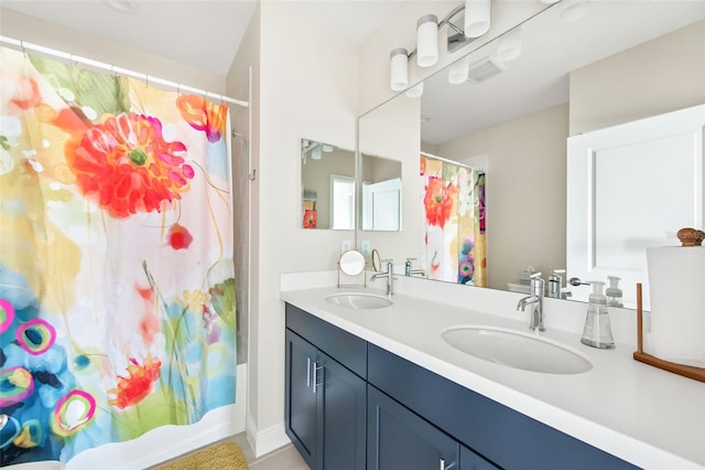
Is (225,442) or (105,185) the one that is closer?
(105,185)

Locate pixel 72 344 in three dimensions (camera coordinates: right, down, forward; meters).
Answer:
(-1.23, 0.48, 1.18)

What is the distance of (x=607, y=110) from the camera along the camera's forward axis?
2.89 feet

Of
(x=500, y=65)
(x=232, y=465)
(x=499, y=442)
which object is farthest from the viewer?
(x=232, y=465)

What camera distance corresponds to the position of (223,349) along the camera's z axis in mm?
1537

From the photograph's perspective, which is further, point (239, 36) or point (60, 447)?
point (239, 36)

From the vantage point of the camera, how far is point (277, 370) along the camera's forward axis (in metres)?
1.56

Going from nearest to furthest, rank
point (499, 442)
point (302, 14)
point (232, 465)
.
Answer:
point (499, 442), point (232, 465), point (302, 14)

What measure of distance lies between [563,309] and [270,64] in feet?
6.03

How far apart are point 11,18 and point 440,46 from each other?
255 centimetres

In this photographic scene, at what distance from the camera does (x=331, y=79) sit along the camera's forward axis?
1.80m

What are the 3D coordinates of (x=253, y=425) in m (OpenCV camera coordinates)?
(-0.56, 1.08, 1.54)

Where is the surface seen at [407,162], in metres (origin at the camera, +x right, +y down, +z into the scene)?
(0.33, -0.44, 1.65)

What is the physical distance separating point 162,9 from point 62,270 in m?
1.63

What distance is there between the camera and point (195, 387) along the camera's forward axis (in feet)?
4.80

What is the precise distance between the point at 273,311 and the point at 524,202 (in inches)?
53.7

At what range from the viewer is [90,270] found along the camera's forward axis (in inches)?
48.0

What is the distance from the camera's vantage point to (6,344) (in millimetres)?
1076

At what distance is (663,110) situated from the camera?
0.78 m

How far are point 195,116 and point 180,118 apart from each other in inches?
3.0

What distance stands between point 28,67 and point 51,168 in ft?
1.35

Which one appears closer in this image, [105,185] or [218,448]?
[105,185]

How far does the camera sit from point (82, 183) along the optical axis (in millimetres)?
1198
